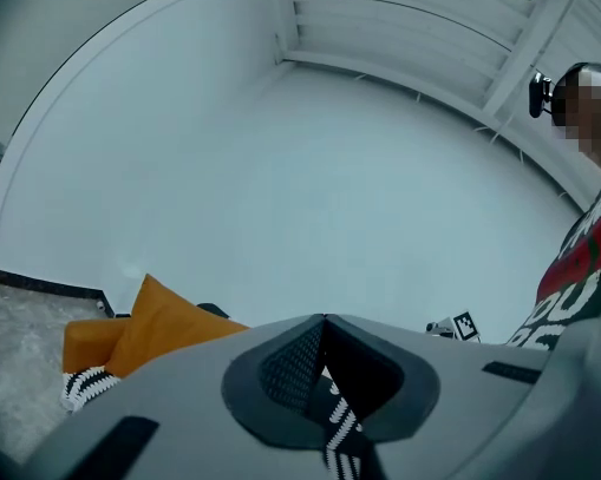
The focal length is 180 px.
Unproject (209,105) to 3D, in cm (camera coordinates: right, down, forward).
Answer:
(-71.2, -97.7, 107.6)

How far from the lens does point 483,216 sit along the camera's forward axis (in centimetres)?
76.9

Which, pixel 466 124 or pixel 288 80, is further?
pixel 288 80

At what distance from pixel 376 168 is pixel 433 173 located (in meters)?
0.389

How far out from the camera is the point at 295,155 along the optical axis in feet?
3.484

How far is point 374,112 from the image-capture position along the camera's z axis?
3.444ft

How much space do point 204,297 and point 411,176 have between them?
139.6 cm

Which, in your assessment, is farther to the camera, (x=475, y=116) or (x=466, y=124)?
(x=466, y=124)

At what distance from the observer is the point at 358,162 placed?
38.66 inches

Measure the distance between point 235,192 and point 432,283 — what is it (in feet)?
4.074

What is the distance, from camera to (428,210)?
2.786 ft

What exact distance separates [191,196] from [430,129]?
1.759m

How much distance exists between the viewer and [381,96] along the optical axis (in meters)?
1.079

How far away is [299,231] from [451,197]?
0.951 metres

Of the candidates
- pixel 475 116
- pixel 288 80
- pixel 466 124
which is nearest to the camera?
pixel 475 116

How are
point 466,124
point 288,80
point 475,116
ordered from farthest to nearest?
1. point 288,80
2. point 466,124
3. point 475,116

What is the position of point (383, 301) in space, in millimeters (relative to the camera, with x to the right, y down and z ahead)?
(400, 312, 802)

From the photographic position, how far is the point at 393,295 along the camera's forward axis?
0.799 metres

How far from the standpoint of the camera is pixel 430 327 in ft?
1.098

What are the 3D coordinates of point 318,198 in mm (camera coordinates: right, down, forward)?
(96, -231, 973)

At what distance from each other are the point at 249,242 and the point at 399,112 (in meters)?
1.401

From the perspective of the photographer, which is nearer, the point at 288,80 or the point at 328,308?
the point at 328,308

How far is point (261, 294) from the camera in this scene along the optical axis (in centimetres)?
90.3
